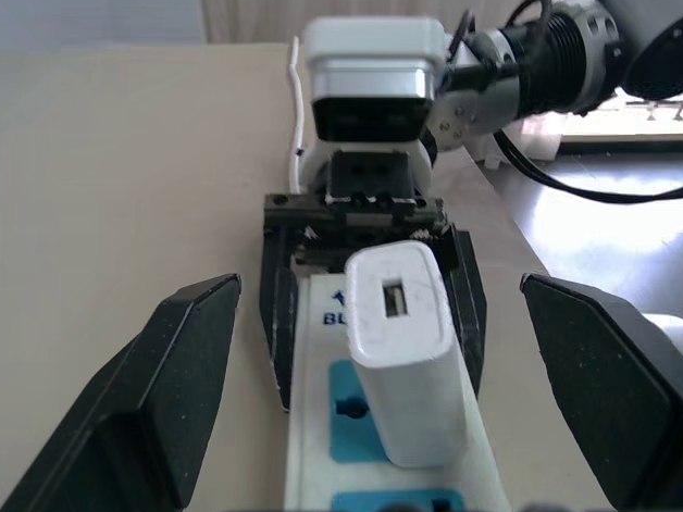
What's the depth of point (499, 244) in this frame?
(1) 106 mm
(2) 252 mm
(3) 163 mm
(2) 252 mm
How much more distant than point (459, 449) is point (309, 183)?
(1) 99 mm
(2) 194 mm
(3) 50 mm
(1) 99 mm
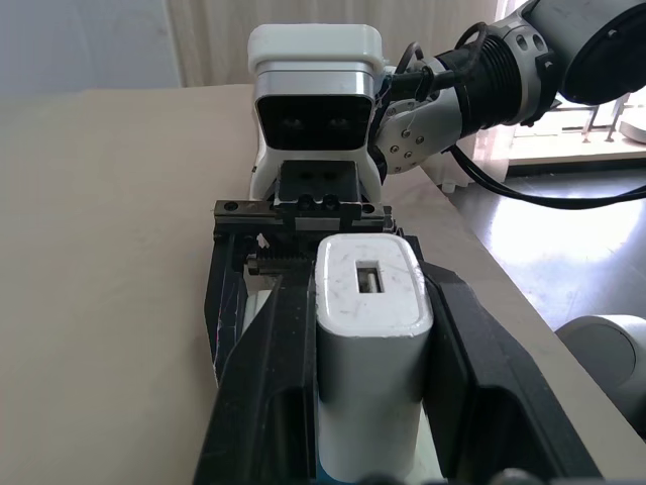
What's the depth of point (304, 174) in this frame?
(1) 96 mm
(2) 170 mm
(2) 170 mm
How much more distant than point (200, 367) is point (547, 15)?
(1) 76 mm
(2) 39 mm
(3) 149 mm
(1) 76 mm
